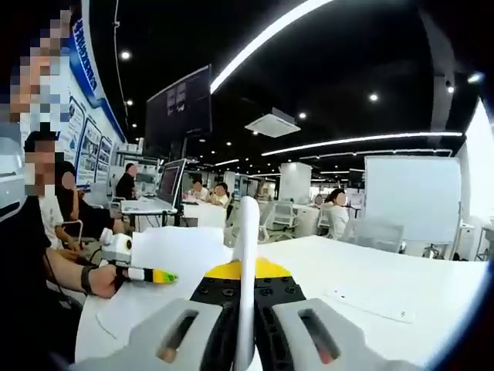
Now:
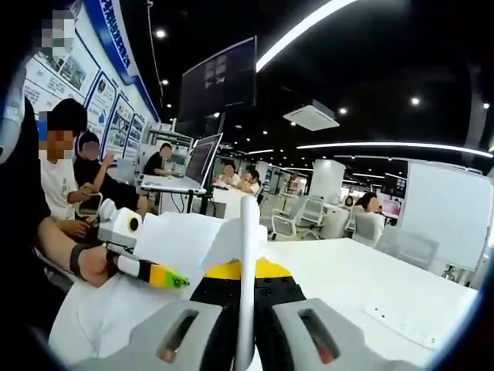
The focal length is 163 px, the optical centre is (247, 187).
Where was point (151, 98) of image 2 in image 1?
[117, 119]
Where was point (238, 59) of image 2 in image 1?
[195, 87]
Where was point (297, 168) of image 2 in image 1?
[264, 174]
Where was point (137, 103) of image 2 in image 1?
[103, 126]
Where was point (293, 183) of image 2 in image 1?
[263, 189]
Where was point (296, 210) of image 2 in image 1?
[265, 216]
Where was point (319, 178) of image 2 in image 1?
[287, 181]
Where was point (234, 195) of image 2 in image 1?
[205, 209]
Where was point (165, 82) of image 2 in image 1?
[130, 102]
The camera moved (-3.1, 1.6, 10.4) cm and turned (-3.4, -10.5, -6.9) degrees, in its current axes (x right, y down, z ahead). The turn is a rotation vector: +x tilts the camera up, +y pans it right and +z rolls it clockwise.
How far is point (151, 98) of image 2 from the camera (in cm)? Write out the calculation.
In image 1: (117, 119)
Lens distortion: too large to triangulate
Estimated depth: about 312.9 cm
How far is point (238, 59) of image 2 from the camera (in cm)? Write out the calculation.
In image 1: (195, 87)
Lens distortion: too large to triangulate
Estimated depth: about 54.3 cm
